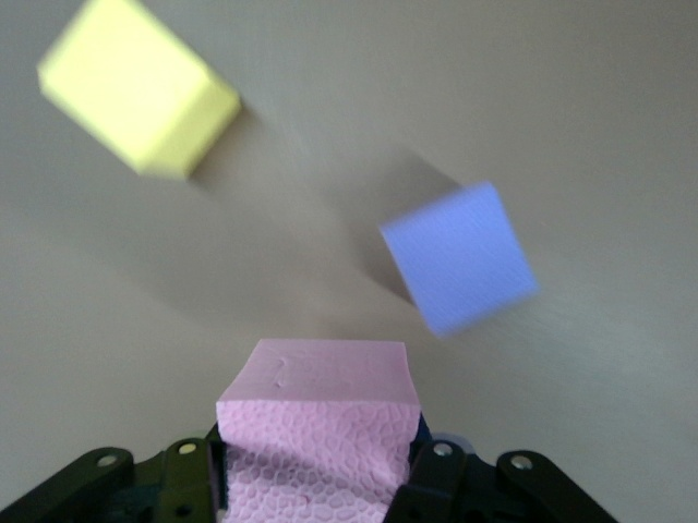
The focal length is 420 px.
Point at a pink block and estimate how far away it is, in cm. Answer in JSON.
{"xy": [319, 414], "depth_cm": 13.7}
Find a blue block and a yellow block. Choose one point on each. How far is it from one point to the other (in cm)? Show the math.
Blue block: pixel (456, 251), depth ~ 21.5 cm
Yellow block: pixel (117, 70), depth ~ 20.2 cm
Offset across the image ~ 18.8 cm
Depth offset = 21.5 - 20.2 = 1.3 cm
Total distance = sqrt(offset across the image**2 + depth offset**2) = sqrt(18.8**2 + 1.3**2) = 18.8 cm
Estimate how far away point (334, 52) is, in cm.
25.6
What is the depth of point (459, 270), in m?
0.216
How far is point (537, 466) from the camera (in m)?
0.104
